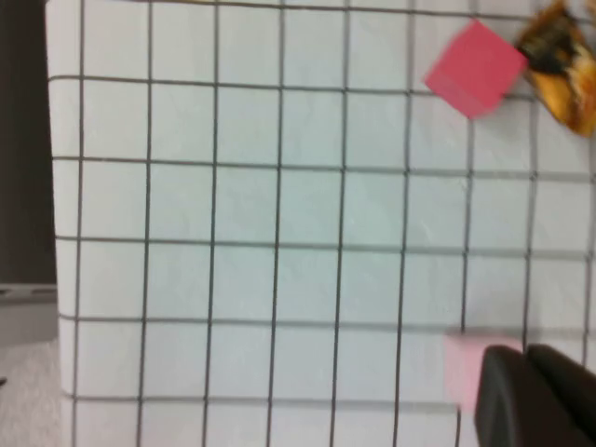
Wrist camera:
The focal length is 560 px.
Guess how far the pink block at pixel (x=463, y=369) is from the lens. In centimeters, please. Answer: It's roughly 33.2 centimetres from the lens.
Depth reading at the spot at (x=254, y=61), in centimeters? Answer: The depth is 36.1 centimetres.
Checking: how far is the spot at (x=481, y=136) from my camera right now, in centimeters? Answer: 36.4 centimetres, roughly.
